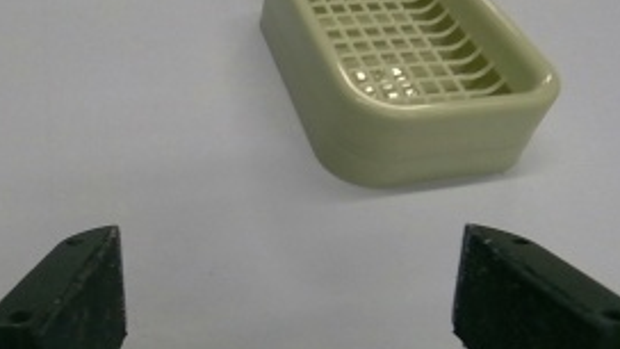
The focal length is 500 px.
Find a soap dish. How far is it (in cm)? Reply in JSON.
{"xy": [404, 62], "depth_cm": 20.1}
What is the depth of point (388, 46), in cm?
20.9
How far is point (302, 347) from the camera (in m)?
0.144
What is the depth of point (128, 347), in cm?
14.0
